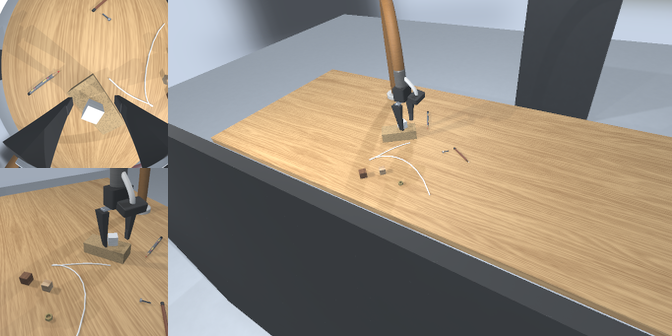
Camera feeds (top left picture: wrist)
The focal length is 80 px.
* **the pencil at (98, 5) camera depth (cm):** 13.1
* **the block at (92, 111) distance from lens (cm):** 12.3
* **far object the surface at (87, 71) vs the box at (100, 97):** surface at (87, 71)
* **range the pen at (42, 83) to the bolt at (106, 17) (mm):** 238
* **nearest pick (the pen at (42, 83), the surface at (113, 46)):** surface at (113, 46)
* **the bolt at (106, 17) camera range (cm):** 13.8
